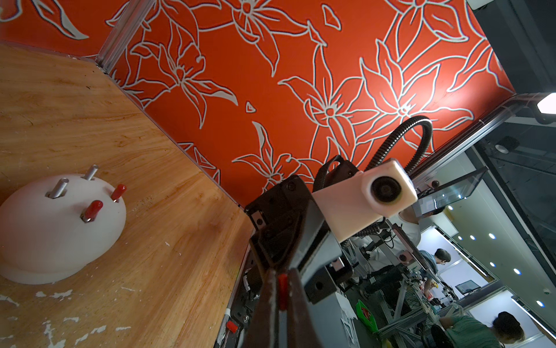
Depth order question: does the spot at 332,284 come after the spot at 246,30 going away from the camera?
no
Which of these two is further from the camera: the spot at 177,294, the spot at 222,220?
Given the spot at 177,294 and the spot at 222,220, the farther one from the lens is the spot at 222,220.
The spot at 135,144 and the spot at 441,112: which of them is farther from the lens?
Looking at the spot at 135,144 and the spot at 441,112, the one further back is the spot at 441,112.
